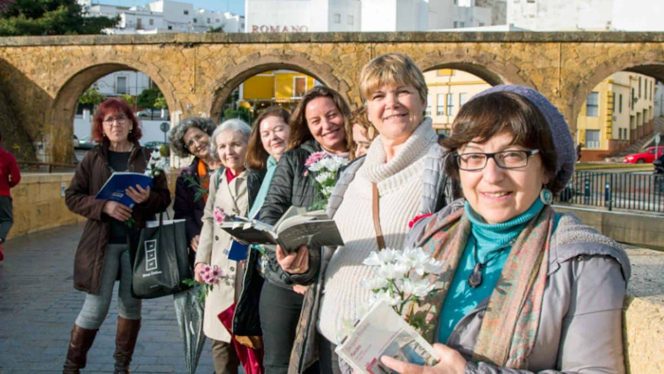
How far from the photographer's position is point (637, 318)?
1.56 meters

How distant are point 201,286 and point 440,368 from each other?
3140mm

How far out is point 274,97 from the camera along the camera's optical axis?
4625 cm

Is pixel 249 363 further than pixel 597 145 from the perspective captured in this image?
No

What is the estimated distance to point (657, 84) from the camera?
5706 cm

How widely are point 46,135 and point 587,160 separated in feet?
113

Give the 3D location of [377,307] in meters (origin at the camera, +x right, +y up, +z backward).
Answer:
(0.12, -0.31, -1.65)

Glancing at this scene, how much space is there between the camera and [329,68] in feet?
72.0

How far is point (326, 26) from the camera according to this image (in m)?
49.2

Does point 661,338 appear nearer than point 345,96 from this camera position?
Yes

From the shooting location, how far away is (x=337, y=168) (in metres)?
3.18

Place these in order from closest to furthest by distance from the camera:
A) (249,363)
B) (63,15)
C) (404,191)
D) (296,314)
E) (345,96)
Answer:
(404,191) < (296,314) < (249,363) < (345,96) < (63,15)

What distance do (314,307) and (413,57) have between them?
66.3 feet

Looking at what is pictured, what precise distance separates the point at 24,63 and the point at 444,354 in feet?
83.8

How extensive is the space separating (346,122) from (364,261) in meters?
2.09

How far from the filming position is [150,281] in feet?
14.4

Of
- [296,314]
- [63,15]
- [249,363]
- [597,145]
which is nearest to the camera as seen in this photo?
[296,314]

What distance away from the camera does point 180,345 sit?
5578 mm

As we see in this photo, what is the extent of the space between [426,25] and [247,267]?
1997 inches

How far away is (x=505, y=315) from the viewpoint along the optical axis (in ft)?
5.35

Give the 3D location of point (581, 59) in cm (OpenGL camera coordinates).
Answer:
(856, 438, -2181)

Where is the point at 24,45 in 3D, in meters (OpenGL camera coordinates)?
(-11.46, 5.27, -23.69)

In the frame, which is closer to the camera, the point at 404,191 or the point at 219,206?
the point at 404,191
